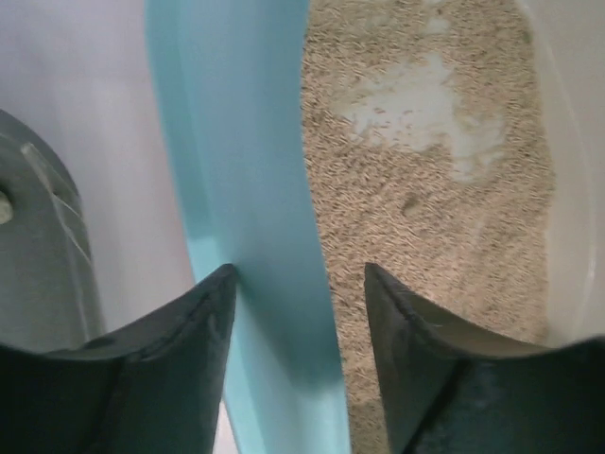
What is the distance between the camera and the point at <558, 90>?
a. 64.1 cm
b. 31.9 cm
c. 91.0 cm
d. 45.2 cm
b
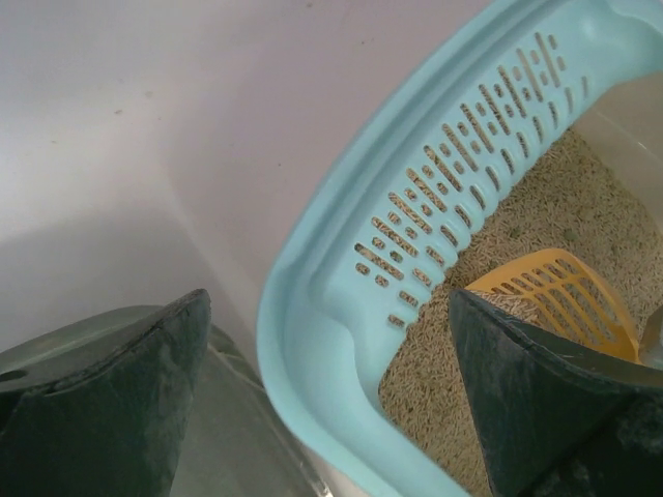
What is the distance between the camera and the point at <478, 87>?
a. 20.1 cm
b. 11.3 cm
a
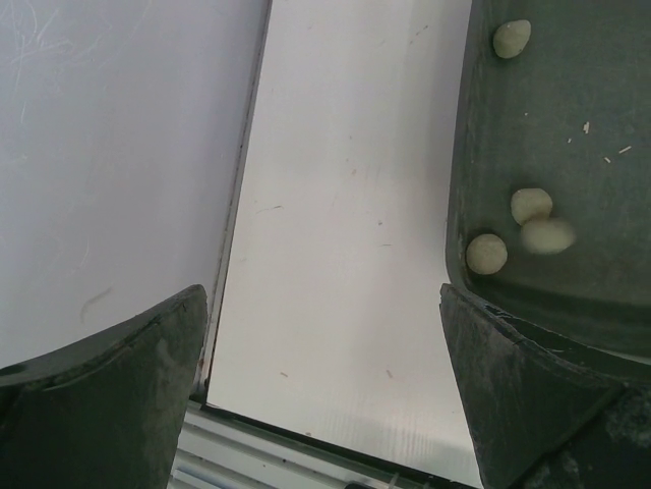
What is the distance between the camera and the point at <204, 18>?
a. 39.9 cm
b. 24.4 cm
a
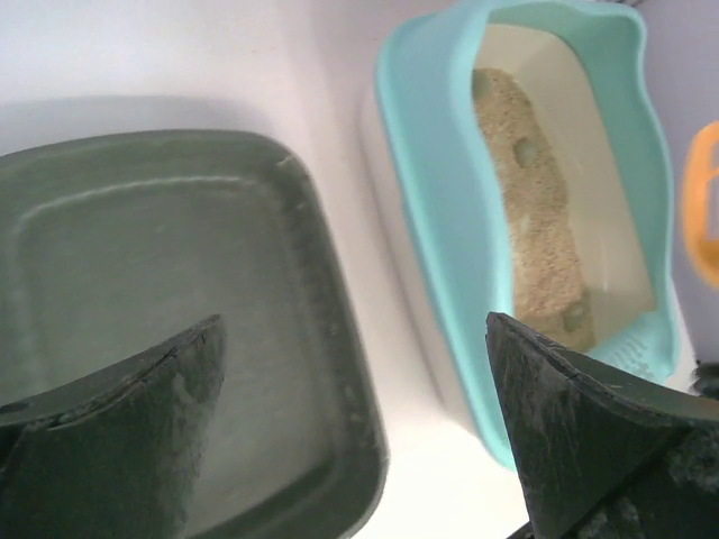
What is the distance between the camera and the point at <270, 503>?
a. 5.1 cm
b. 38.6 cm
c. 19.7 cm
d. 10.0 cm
b
